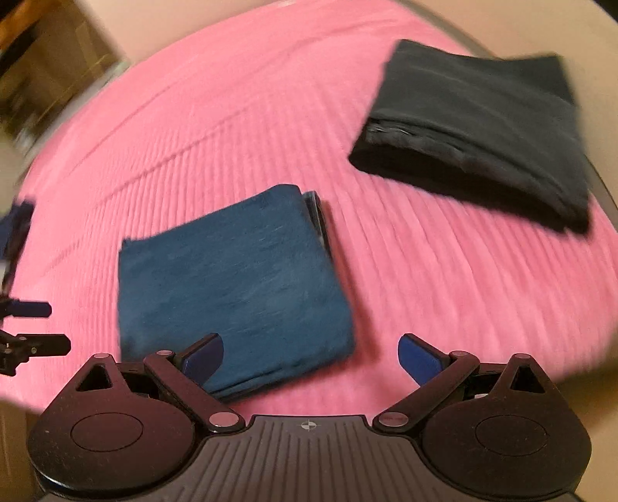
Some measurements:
- Need the farther of the surface at (311, 99) and the blue shirt at (232, 282) from the camera.
- Of the surface at (311, 99) and the blue shirt at (232, 282), the one sitting further away is the surface at (311, 99).
- Depth estimate for the surface at (471, 267), please.
- The range from the camera to the surface at (471, 267) is 27 cm.
- Estimate how far from the lens the surface at (237, 254) is.
- The distance between the lens and the surface at (237, 254) is 33 cm.
- Would the surface at (174, 224) be more than 17 cm from the camera in this shot? Answer yes or no.
- yes
- I need to know which of the surface at (325, 218) and the surface at (291, 154) is farther from the camera.
- Of the pair the surface at (325, 218) and the surface at (291, 154), the one farther out is the surface at (291, 154).
- Between the blue shirt at (232, 282) and the surface at (237, 254), how far is it?
- The estimated distance from the blue shirt at (232, 282) to the surface at (237, 254) is 3 cm.
- How far away from the viewer does the surface at (298, 151) sit?
- The surface at (298, 151) sits 40 cm from the camera.
